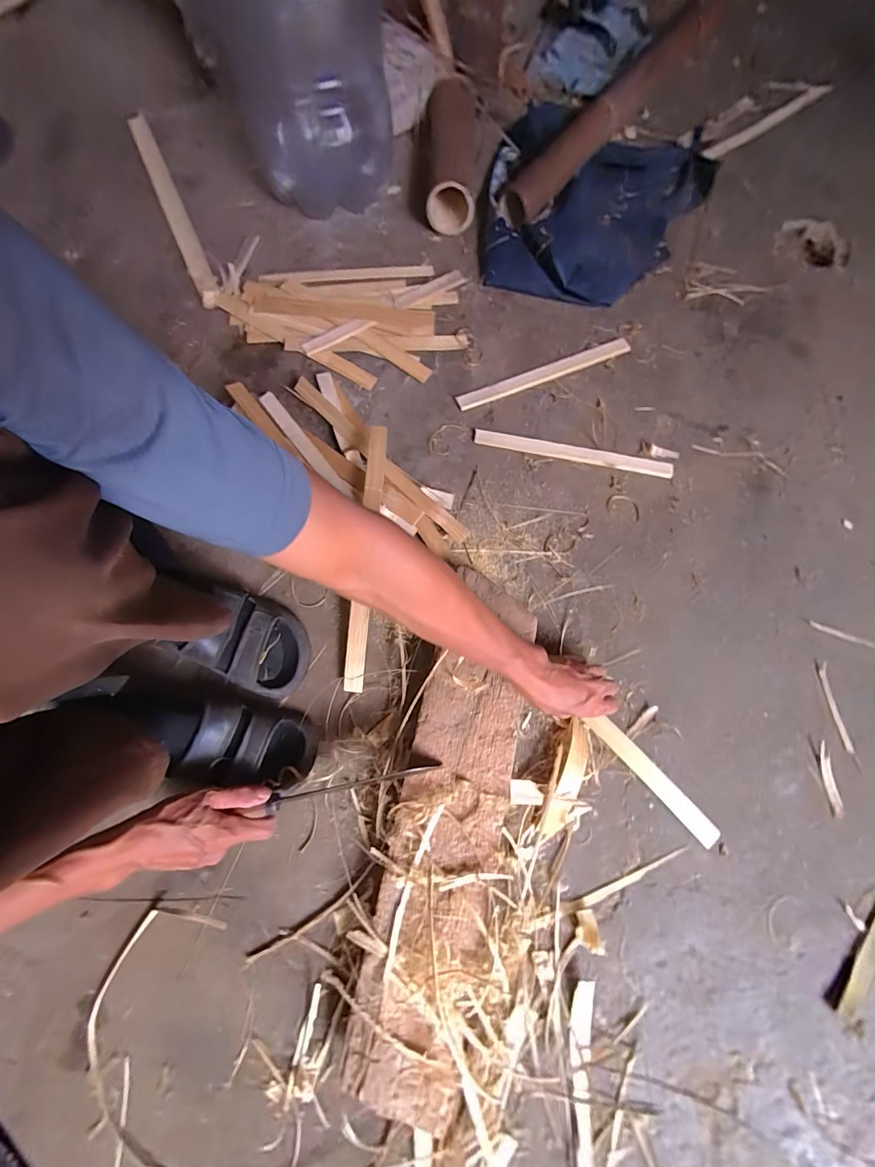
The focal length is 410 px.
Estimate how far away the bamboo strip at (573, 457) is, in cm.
64.0
